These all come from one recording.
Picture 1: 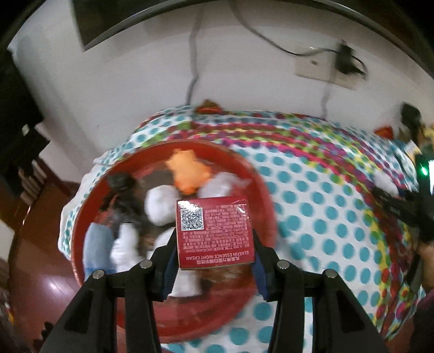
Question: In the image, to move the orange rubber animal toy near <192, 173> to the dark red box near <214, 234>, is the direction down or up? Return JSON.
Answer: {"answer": "down"}

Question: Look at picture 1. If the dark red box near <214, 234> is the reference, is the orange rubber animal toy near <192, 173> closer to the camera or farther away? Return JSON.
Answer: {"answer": "farther"}

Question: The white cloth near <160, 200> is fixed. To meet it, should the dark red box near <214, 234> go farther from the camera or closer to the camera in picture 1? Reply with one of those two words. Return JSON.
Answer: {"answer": "farther"}

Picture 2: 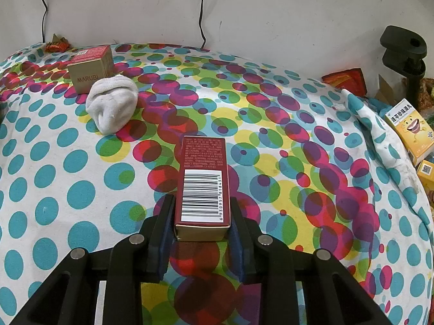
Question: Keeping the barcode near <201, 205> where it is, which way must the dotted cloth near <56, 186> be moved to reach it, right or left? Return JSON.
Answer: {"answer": "right"}

